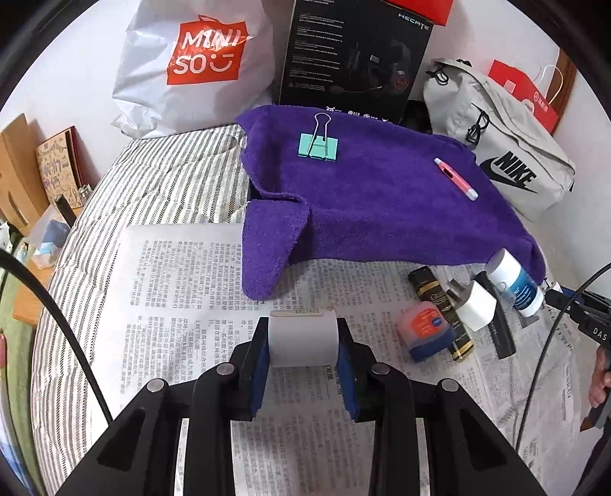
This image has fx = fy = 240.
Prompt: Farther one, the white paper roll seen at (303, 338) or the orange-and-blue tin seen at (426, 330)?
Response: the orange-and-blue tin

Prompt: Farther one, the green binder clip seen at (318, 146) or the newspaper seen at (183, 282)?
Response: the green binder clip

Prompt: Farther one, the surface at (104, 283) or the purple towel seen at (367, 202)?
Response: the purple towel seen at (367, 202)

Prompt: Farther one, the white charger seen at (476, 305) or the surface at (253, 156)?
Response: the surface at (253, 156)

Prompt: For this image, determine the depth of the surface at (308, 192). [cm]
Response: 19.9 cm

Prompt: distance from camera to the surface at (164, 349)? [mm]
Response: 114 mm

